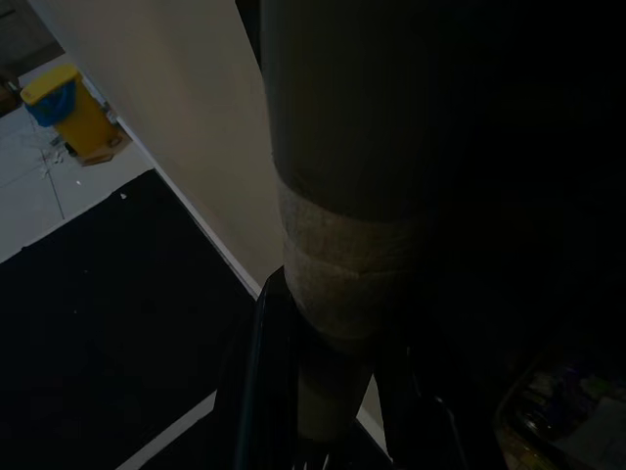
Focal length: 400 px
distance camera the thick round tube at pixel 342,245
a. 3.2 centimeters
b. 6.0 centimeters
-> b.
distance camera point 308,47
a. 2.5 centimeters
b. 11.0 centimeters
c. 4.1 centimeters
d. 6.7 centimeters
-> d.
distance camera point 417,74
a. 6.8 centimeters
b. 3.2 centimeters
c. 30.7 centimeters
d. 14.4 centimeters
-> a.
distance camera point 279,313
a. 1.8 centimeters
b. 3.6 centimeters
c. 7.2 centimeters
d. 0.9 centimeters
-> c.
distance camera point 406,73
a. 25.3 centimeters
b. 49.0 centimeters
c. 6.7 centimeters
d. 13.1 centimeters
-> c.
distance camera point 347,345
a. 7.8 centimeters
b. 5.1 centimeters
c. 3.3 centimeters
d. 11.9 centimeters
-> a.
